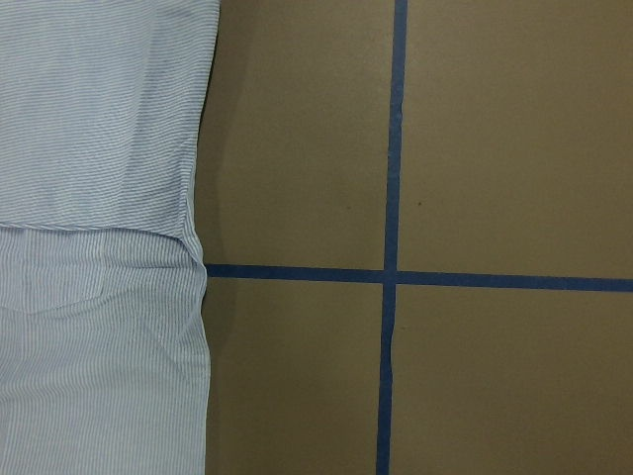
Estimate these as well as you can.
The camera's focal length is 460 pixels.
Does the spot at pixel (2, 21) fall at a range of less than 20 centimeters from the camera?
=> No.
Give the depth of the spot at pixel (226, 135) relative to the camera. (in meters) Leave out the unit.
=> 0.353
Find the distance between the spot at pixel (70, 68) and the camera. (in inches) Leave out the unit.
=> 13.8
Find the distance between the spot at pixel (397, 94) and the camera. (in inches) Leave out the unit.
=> 14.0
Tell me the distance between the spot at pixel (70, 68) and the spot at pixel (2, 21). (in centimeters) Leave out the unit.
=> 6.6
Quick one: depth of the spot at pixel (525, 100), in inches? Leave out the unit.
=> 14.0
